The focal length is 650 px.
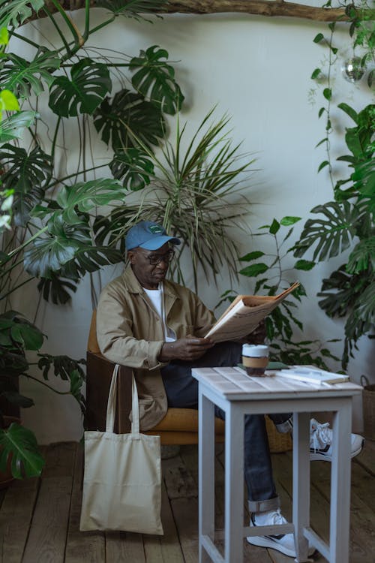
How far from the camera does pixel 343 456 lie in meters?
1.84

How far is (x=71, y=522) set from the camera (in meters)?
2.47

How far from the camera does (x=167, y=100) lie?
346 centimetres

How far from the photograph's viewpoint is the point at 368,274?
139 inches

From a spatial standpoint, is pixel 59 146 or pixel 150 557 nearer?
pixel 150 557

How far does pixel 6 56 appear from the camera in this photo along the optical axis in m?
2.72

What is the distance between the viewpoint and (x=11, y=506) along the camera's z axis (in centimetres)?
264

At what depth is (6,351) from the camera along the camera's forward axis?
2717mm

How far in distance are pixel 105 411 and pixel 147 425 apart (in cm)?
16

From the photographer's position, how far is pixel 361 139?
3627 millimetres

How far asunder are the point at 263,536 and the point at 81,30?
264 cm

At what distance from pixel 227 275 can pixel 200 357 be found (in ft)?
3.58

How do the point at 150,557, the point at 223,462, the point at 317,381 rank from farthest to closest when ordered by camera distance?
the point at 223,462 → the point at 150,557 → the point at 317,381

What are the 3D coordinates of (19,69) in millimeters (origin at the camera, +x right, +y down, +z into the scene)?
(-716, -901, 2752)

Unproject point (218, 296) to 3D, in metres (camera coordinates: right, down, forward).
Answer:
(0.17, 0.08, 3.62)

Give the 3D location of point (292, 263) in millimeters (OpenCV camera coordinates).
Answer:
(601, -101, 3715)

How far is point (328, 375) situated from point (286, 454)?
1.52 metres

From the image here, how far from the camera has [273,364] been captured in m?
2.11

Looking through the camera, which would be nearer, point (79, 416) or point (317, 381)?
point (317, 381)

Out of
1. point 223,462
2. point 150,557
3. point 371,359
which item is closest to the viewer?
point 150,557

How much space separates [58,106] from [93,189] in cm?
96

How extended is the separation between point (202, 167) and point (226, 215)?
11.7 inches
